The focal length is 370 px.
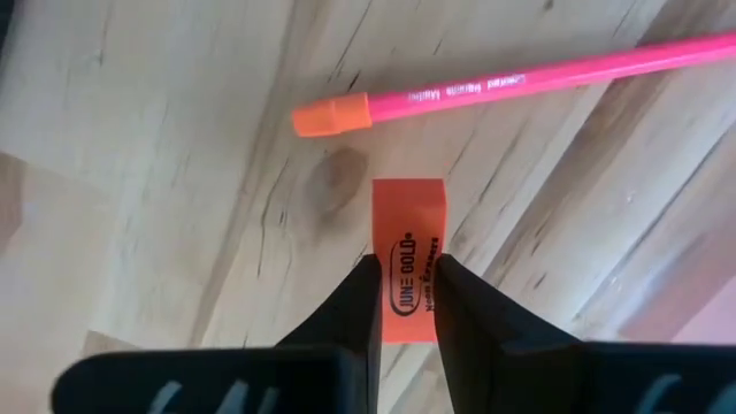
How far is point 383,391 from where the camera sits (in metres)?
0.17

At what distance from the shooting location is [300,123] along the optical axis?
0.12 metres

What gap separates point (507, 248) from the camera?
0.14 m

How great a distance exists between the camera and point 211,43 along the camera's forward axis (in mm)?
114

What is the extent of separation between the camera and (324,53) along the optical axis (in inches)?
4.53

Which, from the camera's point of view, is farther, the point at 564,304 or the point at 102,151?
the point at 564,304

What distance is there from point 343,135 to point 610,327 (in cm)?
13.4

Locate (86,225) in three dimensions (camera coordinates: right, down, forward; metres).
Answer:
(-0.105, 0.007, 0.135)

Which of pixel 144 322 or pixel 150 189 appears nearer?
pixel 150 189

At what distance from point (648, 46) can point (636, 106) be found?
0.060ft

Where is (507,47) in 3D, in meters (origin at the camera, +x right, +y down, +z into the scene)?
(0.041, -0.049, 0.115)

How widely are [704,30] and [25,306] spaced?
0.26 metres

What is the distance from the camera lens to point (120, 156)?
0.13 meters

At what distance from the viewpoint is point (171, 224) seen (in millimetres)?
135

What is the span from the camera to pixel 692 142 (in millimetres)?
127

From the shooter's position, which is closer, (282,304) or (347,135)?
(347,135)

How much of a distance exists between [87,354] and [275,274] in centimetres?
9.1
